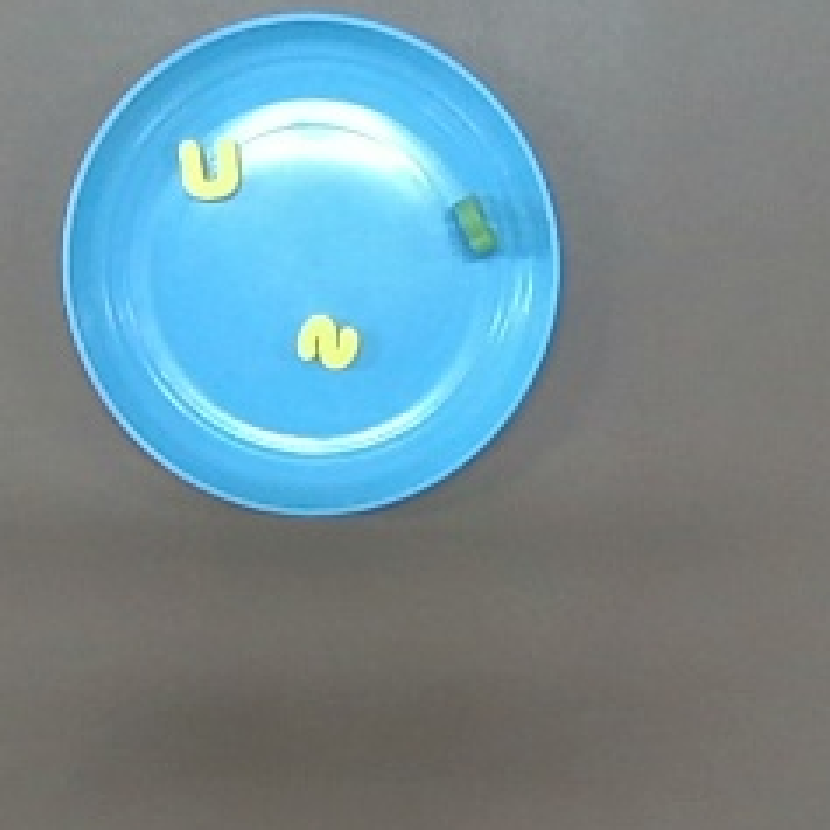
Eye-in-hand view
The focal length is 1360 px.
The blue plate width? Use centimeters. Round it.
approximately 20 cm
